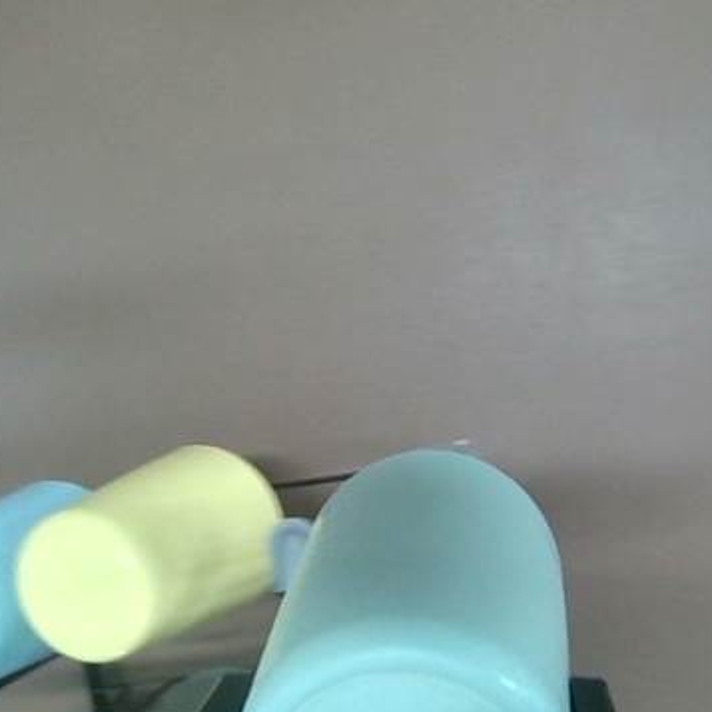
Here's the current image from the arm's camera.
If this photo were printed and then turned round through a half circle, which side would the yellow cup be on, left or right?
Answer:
Right
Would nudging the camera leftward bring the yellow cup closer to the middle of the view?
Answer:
Yes
